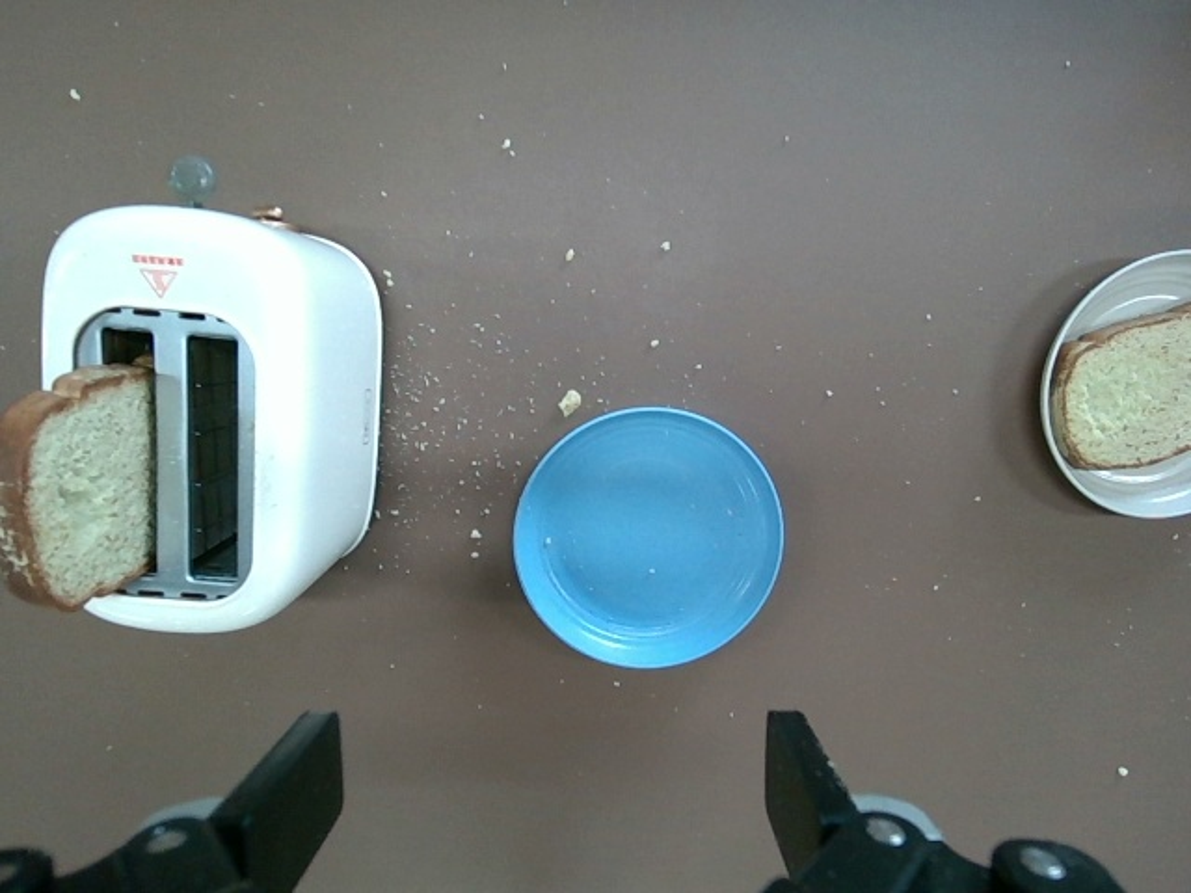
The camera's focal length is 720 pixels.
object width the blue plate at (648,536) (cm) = 20.0
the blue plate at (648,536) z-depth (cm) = 54.6
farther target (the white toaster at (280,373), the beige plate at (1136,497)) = beige plate
